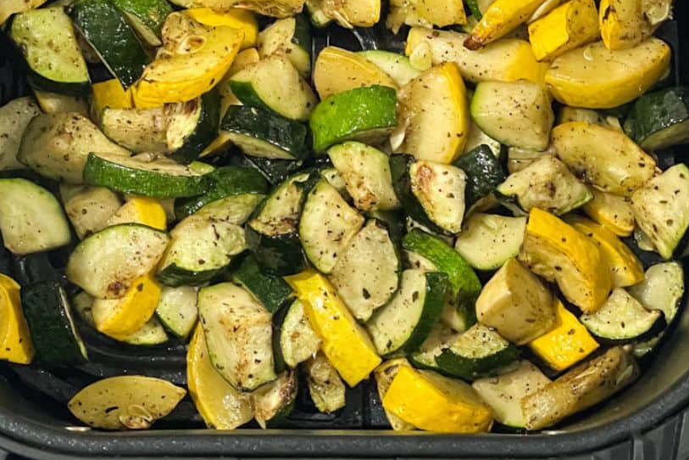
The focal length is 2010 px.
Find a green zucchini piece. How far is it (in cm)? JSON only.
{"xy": [147, 176], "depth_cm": 54.6}
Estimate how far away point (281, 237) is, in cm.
54.2
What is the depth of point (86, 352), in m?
0.55
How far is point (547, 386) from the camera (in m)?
0.54
